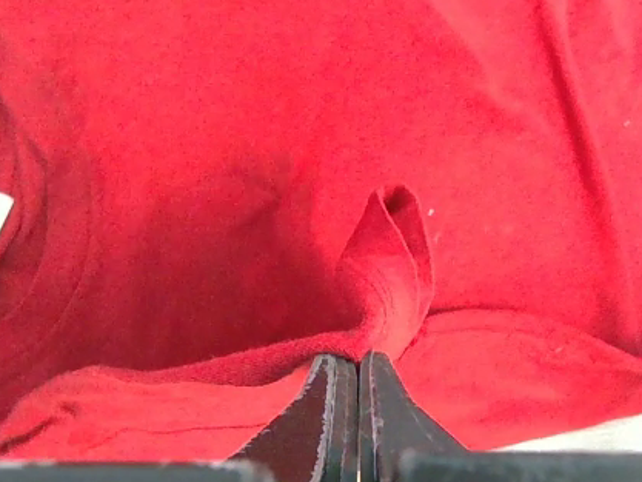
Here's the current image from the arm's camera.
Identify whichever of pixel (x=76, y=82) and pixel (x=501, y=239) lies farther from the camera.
pixel (x=501, y=239)
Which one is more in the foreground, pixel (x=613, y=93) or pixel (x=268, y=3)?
pixel (x=268, y=3)
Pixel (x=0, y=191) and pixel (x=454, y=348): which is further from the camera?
pixel (x=454, y=348)
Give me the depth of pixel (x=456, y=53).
about 15.5 in
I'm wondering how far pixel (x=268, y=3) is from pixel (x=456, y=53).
about 5.3 in
